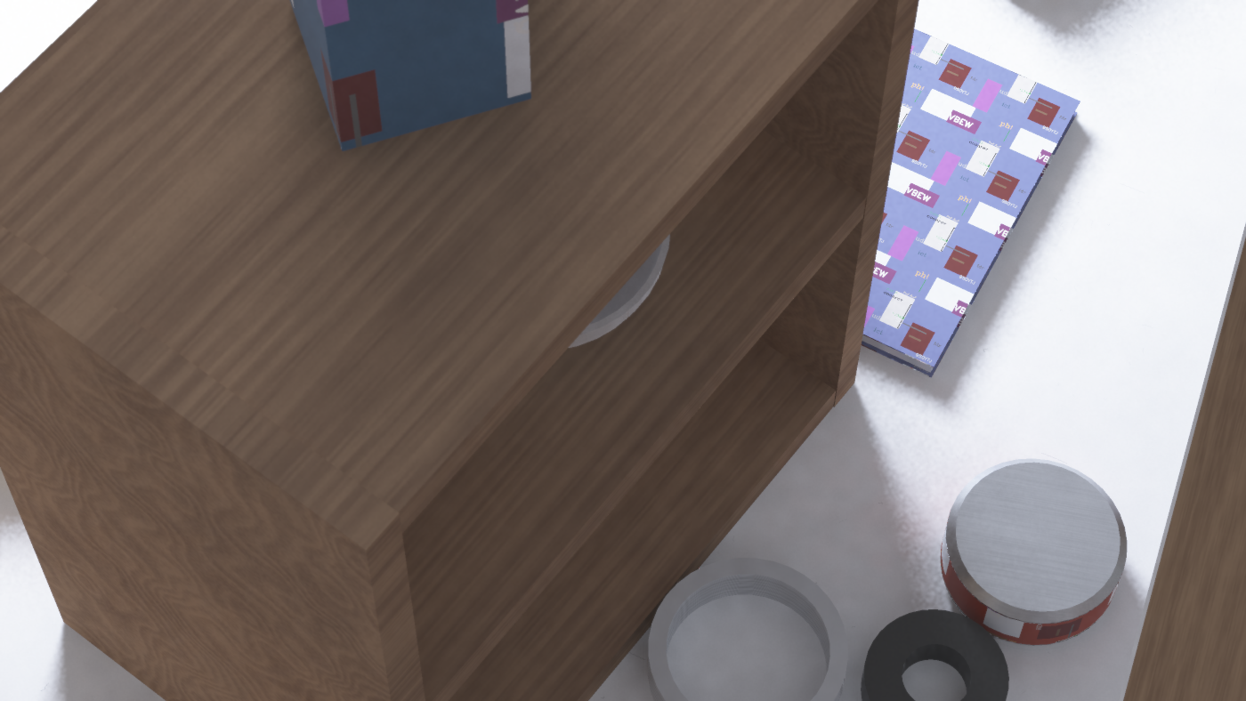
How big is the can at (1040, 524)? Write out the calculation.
Actual size ≈ 8.8 cm
Opposite edges: (1011, 641), (1056, 462)
Size in the image = √((1056 - 1011)² + (641 - 462)²) = 185 px
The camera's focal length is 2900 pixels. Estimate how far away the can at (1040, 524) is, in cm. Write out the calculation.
Distance = focal length × actual size / size in the image = 2900 × 8.8 / 185 = 137.9 cm
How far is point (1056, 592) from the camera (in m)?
1.344
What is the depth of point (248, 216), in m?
1.038
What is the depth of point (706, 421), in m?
1.405
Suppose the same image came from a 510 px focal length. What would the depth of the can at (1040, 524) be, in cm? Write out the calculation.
Distance = focal length × actual size / size in the image = 510 × 8.8 / 185 = 24.3 cm
